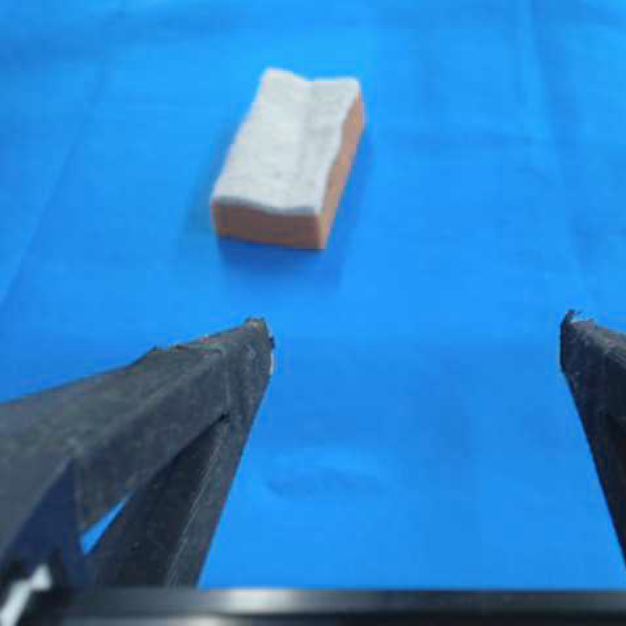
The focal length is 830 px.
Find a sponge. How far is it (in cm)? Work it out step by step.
Pixel: (283, 174)
Opposite edges: (235, 140), (347, 176)
Span in pixels = √((347 − 235)² + (176 − 140)²) = 118 px
Physical span ≈ 6.1 cm
Depth = focal length × physical span ÷ span in pixels = 830 × 6.1 ÷ 118 = 42.9 cm
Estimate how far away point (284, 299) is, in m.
0.395
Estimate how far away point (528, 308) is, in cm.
39.6
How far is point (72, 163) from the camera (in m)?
0.450
